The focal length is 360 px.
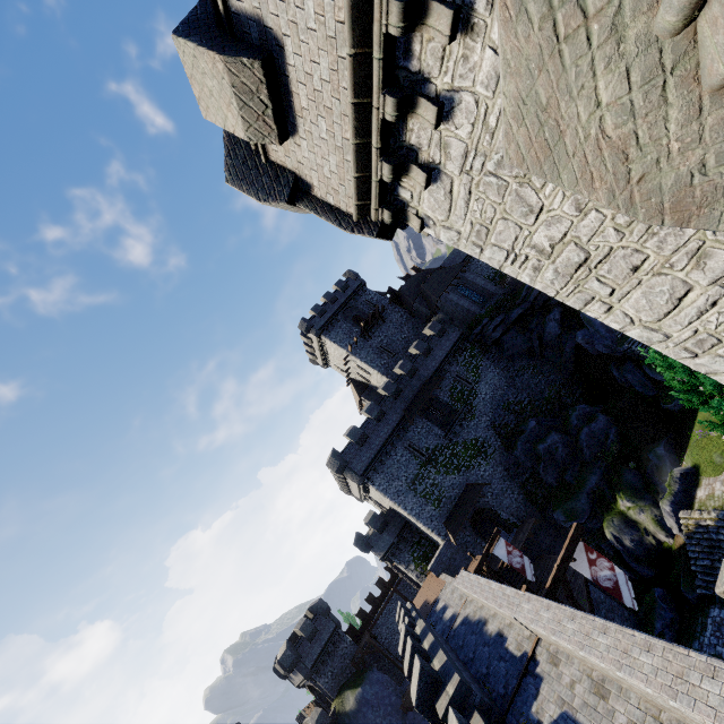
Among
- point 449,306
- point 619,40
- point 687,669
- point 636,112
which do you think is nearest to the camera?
point 619,40

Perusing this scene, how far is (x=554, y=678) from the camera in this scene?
10914mm

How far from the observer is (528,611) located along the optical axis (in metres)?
12.4

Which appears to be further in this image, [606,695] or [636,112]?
[606,695]

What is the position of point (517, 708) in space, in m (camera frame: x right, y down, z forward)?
(5.01, 11.16, 11.65)

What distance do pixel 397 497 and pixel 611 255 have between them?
3199 cm

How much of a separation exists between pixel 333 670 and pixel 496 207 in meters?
47.5

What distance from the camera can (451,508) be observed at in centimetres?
3331

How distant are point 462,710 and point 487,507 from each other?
2282 cm

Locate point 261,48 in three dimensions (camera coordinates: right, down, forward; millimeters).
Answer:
(-1545, -4844, 5586)

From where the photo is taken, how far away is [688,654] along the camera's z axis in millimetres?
6539

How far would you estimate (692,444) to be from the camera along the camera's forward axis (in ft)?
75.3

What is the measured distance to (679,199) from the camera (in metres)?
2.40

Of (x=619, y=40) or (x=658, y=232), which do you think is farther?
(x=658, y=232)

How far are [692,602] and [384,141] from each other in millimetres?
27904

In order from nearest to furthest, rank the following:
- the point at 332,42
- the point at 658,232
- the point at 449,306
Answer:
the point at 658,232 < the point at 332,42 < the point at 449,306

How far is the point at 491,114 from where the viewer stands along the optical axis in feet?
15.4

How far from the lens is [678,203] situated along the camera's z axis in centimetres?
242

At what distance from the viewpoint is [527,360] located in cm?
3906

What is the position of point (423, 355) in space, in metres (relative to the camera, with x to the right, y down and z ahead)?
(6.71, -0.68, 39.38)

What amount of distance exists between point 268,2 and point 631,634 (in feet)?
44.0

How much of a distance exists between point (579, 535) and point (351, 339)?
3610cm

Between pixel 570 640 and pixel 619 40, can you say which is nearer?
pixel 619 40
